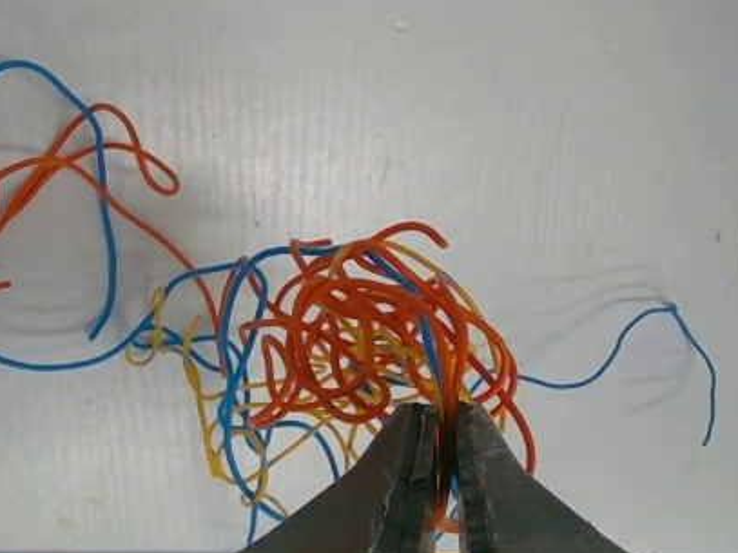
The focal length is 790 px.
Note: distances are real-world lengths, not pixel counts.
direct distance the spot at (127,260)–the spot at (633,314) - 21.6 centimetres.
lens-to-spot at (481,156) distance - 30.5 centimetres.
depth to the spot at (196,216) - 26.7 centimetres.
direct distance the spot at (86,488)–the spot at (202,278) - 7.9 centimetres.
